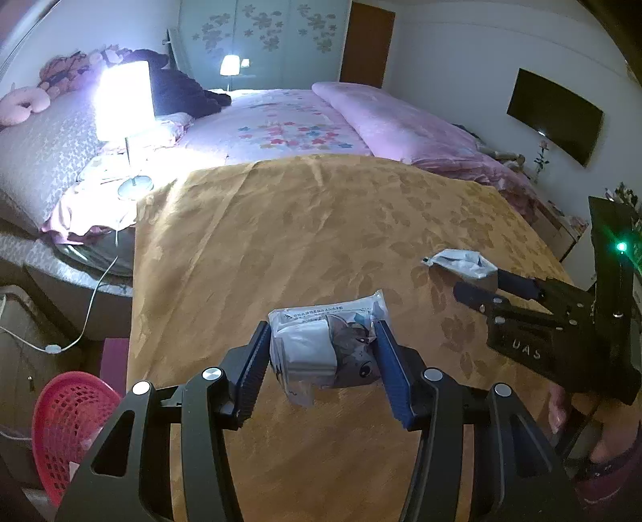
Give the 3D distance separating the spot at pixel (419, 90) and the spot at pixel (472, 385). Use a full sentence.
distance from the spot at pixel (419, 90) to the spot at pixel (472, 385) is roughly 370.3cm
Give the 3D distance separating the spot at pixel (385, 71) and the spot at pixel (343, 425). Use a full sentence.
distance from the spot at pixel (385, 71) to the spot at pixel (343, 425) is roughly 449.1cm
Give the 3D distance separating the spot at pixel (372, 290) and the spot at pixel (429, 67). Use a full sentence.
distance from the spot at pixel (372, 290) to the spot at pixel (429, 67) is roughly 359.4cm
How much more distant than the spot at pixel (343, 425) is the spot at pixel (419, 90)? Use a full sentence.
In this image, the spot at pixel (419, 90) is behind the spot at pixel (343, 425) by roughly 245.0cm.
